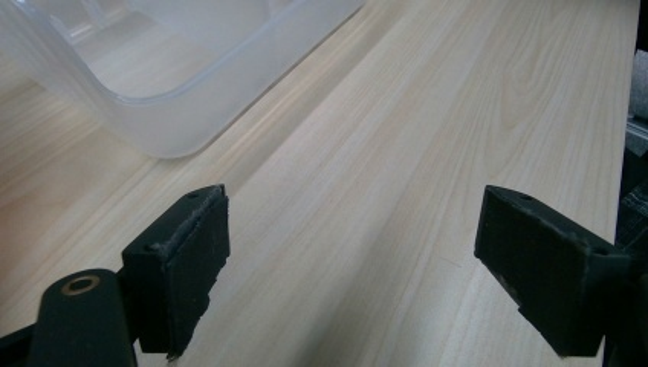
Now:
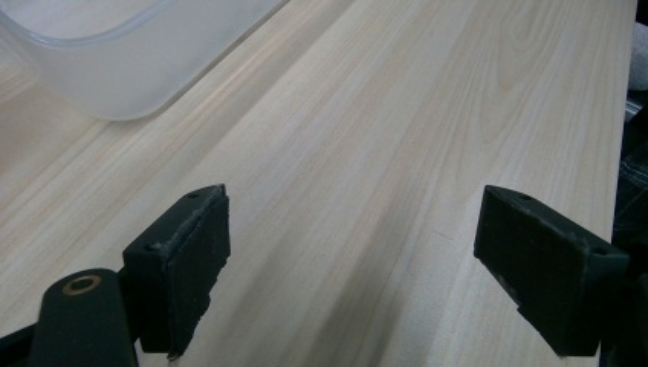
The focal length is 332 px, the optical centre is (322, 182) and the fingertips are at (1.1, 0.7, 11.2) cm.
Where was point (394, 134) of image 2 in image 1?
[405, 170]
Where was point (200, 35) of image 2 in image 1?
[239, 87]
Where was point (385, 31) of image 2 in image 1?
[398, 77]
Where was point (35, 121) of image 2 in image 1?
[100, 159]
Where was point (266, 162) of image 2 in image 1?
[292, 195]
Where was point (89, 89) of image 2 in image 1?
[150, 134]
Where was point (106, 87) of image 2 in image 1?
[163, 133]
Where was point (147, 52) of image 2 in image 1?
[198, 104]
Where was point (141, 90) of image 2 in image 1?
[189, 134]
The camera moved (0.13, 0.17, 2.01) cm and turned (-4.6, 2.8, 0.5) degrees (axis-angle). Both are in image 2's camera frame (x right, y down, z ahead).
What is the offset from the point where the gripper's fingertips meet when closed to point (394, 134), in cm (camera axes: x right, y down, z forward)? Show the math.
Same point in image 1: (405, 170)
Lens distortion: small
With the camera's turn undone = (405, 170) rotated by (4.6, -2.8, -0.5) degrees = (388, 143)
Shift in y = 143 - 134 = 9 px, too small to triangulate
Estimated depth ~ 16.4 cm
Right of the camera = (x - centre x) * depth / focal length = (394 - 322) * 16.4 / 332 = 3.6 cm
Down from the camera = (y - centre y) * depth / focal length = (134 - 182) * 16.4 / 332 = -2.4 cm
From the fingertips = (right, down, depth) - fingertips = (3.6, -2.4, 16.4) - (1.1, 0.7, 11.2) = (2.5, -3.1, 5.2) cm
Between the fingers? no
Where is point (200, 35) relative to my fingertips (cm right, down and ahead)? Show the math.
Same point in image 1: (239, 87)
Lens distortion: small
With the camera's turn undone = (239, 87) rotated by (4.6, -2.8, -0.5) degrees = (218, 57)
Shift in y = 57 - 35 = 22 px
Pixels from centre = 57 - 182 = -125 px
Depth = (focal length * move down - pixels from centre * move ahead) / shift = (332 * 0.17 - (-125) * 2.01) / 22 = (56.44 - (-251.25)) / 22 = 307.69 / 22 = 14.0 cm
Right of the camera = (x - centre x) * depth / focal length = (200 - 322) * 14.0 / 332 = -5.1 cm
Down from the camera = (y - centre y) * depth / focal length = (35 - 182) * 14.0 / 332 = -6.2 cm
From the fingertips = (right, down, depth) - fingertips = (-5.1, -6.2, 14.0) - (1.1, 0.7, 11.2) = (-6.2, -6.9, 2.8) cm
Between the fingers? no
